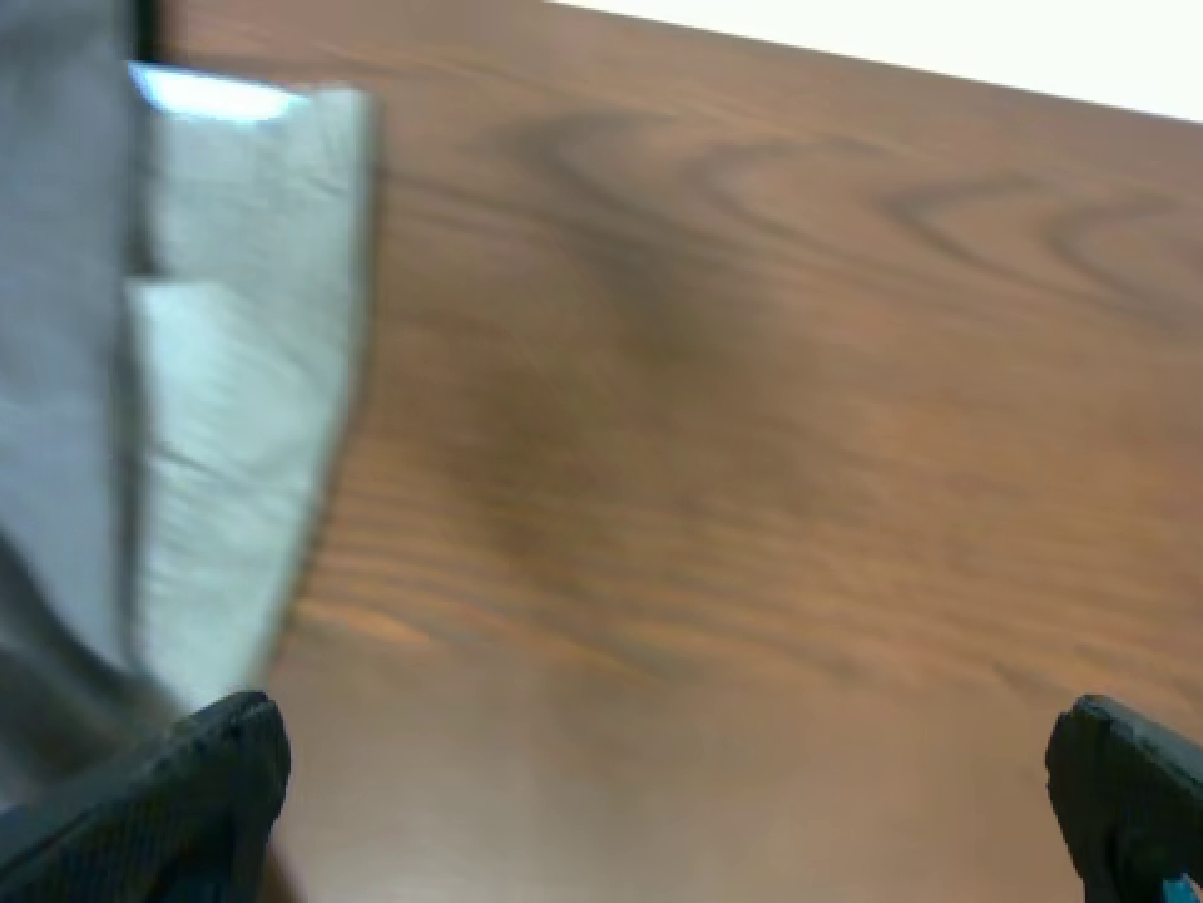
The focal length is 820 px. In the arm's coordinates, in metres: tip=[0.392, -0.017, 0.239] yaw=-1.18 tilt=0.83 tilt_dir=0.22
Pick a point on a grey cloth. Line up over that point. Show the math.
Grey cloth: at (3, 101)
Going straight down, the gripper lands at: (559, 750)
Error right in the image ≈ -0.222 m
Error up in the image ≈ 0.223 m
Image right, in the arm's axes = (cos(yaw), sin(yaw)) = (cos(-1.18), sin(-1.18)) = (0.381, -0.925)
Image up, in the arm's axes = (-sin(yaw), cos(yaw)) = (0.925, 0.381)
Move = error right × image right + error up × image up = -0.222 × (0.381, -0.925) + 0.223 × (0.925, 0.381) = (0.122, 0.290) m
Target = tip + move = (0.392, -0.017) + (0.122, 0.290) = (0.514, 0.273) m
Length of the move = √(0.122² + 0.290²) = 0.315 m
Already lined up (within 0.02 m)? 0.315 ≥ 0.02, so no
